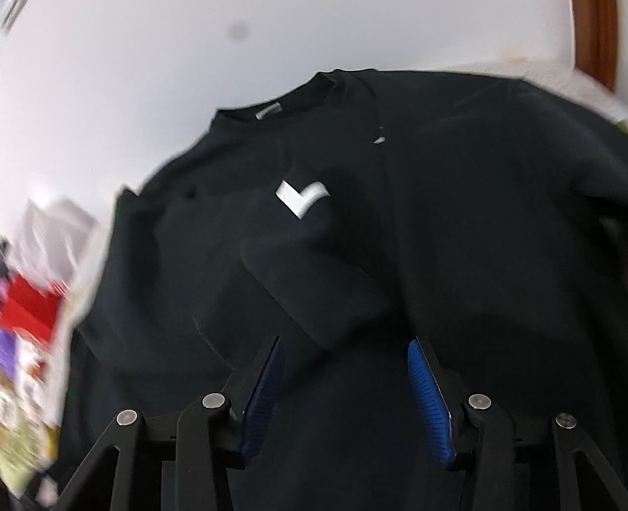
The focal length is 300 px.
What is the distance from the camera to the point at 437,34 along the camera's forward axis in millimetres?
283

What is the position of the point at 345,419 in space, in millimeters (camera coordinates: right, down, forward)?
(14, 78, 129)

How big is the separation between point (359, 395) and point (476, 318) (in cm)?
6.7

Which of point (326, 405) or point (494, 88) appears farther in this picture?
point (494, 88)

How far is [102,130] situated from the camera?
1.270ft

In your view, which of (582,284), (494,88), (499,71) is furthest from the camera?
(499,71)

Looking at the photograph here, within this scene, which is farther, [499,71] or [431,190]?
[499,71]

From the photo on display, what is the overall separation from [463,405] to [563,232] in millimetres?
126

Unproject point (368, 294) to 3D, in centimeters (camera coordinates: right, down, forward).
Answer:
(2.9, 2.0, 15.8)

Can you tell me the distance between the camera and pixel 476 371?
0.115 m

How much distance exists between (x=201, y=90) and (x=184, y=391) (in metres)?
0.371

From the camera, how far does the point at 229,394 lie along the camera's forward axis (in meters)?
0.080

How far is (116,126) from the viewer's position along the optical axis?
15.13 inches

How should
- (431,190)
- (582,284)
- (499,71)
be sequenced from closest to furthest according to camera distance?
(582,284) < (431,190) < (499,71)

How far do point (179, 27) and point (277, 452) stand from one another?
44.4 centimetres

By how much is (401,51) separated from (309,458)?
16.45 inches

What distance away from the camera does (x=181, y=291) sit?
0.775 ft

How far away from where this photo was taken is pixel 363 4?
0.867 ft

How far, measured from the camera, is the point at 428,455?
0.103m

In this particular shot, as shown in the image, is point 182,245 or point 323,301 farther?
point 182,245

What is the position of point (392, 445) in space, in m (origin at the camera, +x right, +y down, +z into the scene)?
(0.033, 0.084, 0.112)

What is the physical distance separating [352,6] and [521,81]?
20.8 centimetres

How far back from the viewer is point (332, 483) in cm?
11.3
